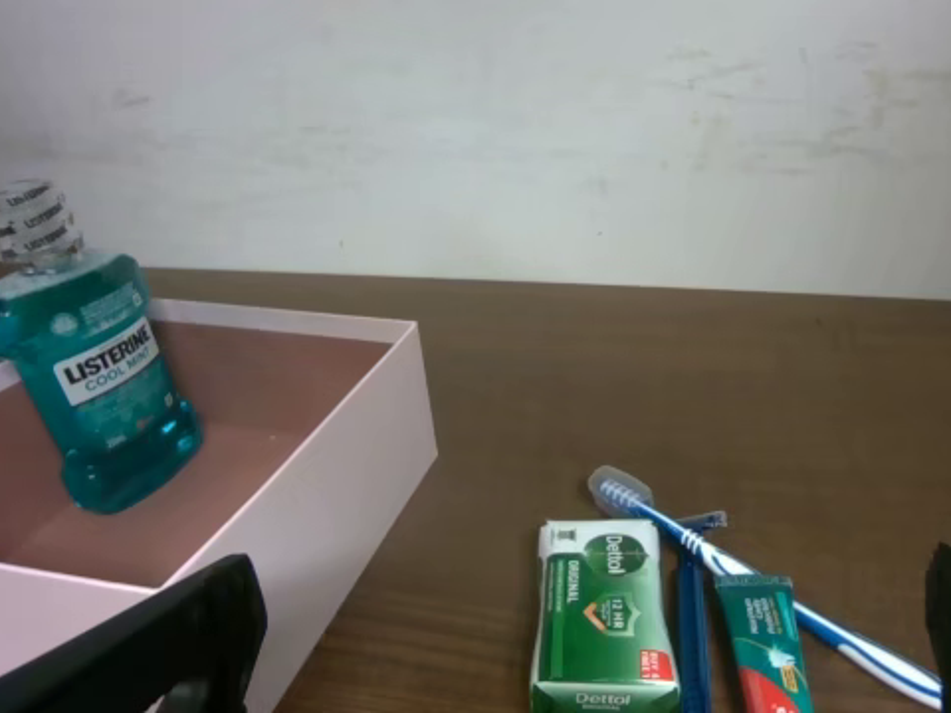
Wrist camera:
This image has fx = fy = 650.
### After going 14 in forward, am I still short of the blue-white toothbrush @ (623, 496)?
No.

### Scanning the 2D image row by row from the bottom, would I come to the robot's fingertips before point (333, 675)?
No.

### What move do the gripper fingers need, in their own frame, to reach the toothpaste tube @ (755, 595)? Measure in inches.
3.2 in to the right; 5.6 in down; 5.5 in forward.

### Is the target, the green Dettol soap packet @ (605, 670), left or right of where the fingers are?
Right.

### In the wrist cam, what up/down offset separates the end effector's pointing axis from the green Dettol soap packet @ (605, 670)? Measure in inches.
5.3 in down.

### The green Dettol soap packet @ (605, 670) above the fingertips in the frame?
No.

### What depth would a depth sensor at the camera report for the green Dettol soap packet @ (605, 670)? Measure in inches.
9.3 in.

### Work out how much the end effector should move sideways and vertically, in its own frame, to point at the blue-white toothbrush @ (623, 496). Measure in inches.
1.0 in to the right; 5.2 in down.

